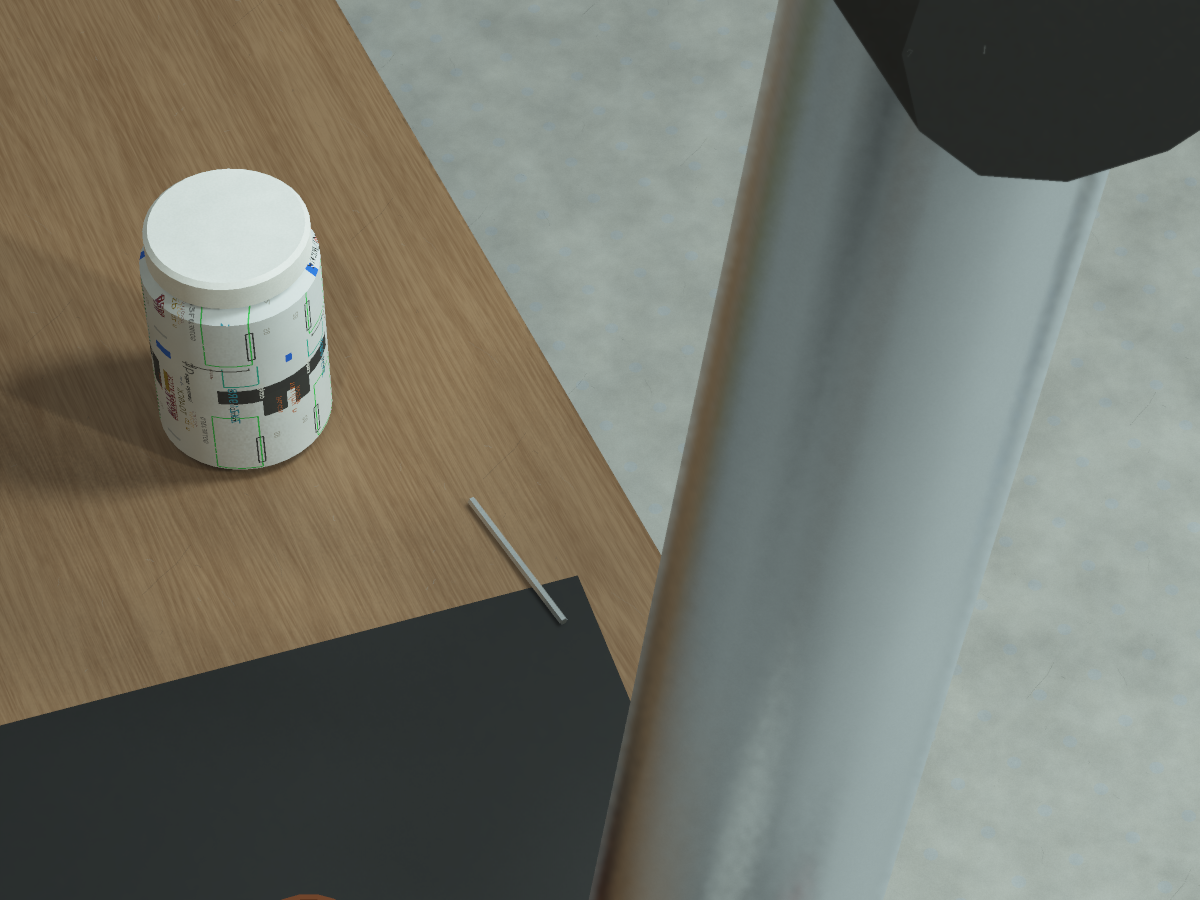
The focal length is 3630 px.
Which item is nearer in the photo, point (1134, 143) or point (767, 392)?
point (1134, 143)

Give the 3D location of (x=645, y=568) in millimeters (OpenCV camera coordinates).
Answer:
(19, 48, 1486)

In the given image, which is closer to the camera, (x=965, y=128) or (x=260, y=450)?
(x=965, y=128)

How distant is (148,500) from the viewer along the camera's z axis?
59.40 inches

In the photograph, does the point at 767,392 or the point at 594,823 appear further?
the point at 594,823

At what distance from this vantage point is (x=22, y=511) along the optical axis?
1.505m

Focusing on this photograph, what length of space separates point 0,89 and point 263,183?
250mm

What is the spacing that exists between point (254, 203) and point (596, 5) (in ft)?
4.431

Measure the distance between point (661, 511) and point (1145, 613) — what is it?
33.1cm

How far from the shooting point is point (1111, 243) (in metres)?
2.621

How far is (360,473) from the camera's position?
1.519 m

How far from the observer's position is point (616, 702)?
4.729 ft

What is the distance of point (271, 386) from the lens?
1.478m

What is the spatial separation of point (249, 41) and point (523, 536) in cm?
32.3

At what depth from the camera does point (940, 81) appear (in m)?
0.708

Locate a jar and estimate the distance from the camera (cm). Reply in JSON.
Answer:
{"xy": [236, 319], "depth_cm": 144.4}

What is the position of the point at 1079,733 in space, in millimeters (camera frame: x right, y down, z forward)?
(309, 183, 2339)

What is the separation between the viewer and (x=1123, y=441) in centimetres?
249.9
